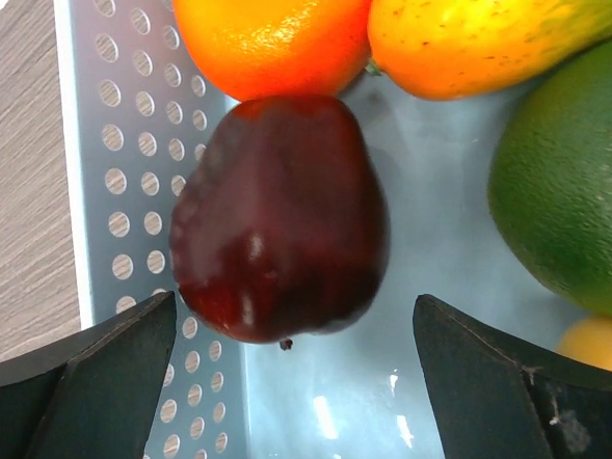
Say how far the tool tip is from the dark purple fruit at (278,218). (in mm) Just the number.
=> 44
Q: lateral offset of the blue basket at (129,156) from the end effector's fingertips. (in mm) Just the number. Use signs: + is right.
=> -57
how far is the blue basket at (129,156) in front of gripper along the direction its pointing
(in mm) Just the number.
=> 35
